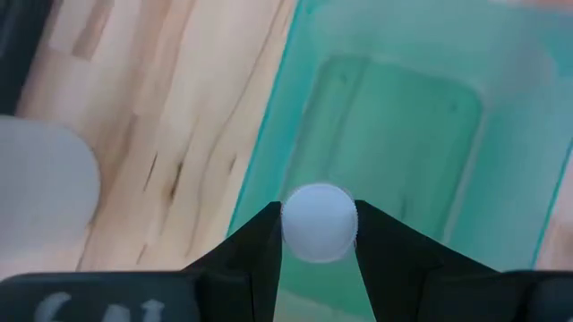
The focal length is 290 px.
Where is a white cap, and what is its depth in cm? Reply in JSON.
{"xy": [319, 214], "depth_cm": 9.7}
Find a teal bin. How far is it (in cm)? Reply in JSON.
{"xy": [418, 116], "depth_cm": 18.6}
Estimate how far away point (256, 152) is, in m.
0.199
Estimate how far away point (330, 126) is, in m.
0.194
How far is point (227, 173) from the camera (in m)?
0.204
